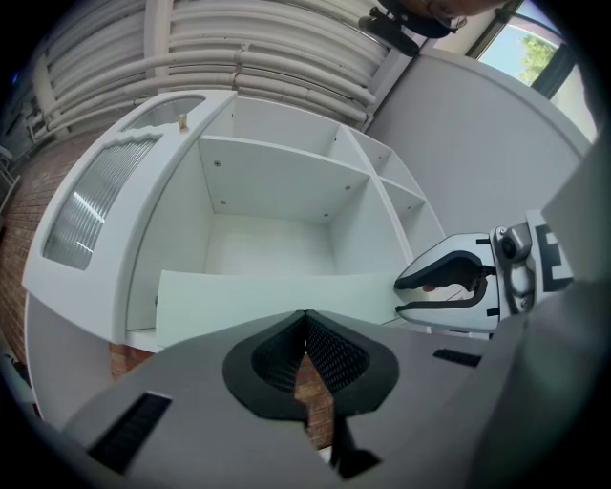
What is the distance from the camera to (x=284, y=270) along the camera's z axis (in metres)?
0.41

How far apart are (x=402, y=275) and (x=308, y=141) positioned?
59.8cm

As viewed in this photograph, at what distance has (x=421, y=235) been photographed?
17.24 inches

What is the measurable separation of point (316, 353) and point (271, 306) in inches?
2.07

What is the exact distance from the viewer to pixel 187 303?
102 millimetres

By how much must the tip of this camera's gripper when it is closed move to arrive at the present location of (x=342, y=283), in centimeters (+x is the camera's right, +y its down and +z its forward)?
(3.0, -1.3, 2.9)

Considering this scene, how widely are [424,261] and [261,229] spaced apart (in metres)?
0.41

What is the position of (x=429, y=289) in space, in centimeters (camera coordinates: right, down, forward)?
(16.1, 6.1, 14.8)

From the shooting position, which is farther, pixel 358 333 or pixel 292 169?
pixel 292 169

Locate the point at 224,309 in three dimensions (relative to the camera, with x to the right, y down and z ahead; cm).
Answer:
(-6.8, 5.7, 10.6)

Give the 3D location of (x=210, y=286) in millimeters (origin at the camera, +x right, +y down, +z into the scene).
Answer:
(-84, 39, 113)

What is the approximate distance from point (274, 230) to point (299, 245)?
0.09 m

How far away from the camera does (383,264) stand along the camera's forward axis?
11.10 inches

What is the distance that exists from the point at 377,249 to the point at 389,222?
0.219ft

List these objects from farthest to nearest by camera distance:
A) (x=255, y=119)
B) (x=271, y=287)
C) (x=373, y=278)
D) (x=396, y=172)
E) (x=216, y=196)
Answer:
(x=396, y=172), (x=255, y=119), (x=216, y=196), (x=373, y=278), (x=271, y=287)

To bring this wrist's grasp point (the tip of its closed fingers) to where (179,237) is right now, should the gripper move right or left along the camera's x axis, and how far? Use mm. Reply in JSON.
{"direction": "left", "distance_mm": 215}

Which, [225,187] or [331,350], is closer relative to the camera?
[331,350]

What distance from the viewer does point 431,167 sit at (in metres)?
0.67

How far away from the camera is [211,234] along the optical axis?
370 millimetres

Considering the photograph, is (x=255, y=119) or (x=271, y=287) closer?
(x=271, y=287)

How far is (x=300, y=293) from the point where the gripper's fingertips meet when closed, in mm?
22

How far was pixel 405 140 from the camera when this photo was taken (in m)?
0.81

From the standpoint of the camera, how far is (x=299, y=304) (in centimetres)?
12.2

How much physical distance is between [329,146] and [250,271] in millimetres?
567

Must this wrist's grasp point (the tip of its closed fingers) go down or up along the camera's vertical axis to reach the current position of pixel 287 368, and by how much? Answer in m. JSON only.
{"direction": "down", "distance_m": 0.029}

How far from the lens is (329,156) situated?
1.755ft

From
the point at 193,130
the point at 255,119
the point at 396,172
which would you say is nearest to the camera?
the point at 193,130
